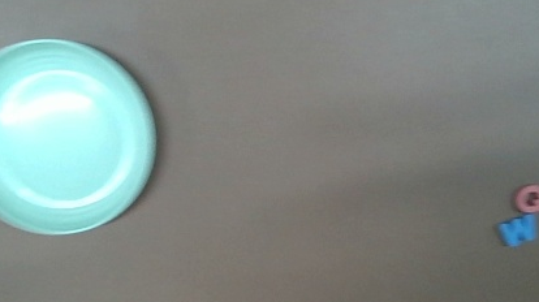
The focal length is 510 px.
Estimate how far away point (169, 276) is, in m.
0.570
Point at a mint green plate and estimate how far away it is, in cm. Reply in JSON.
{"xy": [52, 129], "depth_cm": 52.9}
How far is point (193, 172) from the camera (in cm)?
55.0
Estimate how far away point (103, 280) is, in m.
0.567
